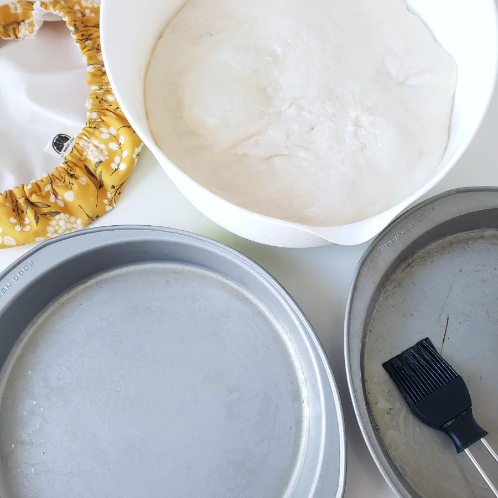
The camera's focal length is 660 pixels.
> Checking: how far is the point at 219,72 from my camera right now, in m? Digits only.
0.438
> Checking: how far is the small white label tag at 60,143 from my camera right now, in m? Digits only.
0.472
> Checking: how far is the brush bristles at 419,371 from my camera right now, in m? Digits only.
0.413
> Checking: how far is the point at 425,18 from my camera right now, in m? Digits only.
0.459
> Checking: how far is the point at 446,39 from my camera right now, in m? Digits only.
0.447
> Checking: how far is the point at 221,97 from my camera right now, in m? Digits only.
0.432
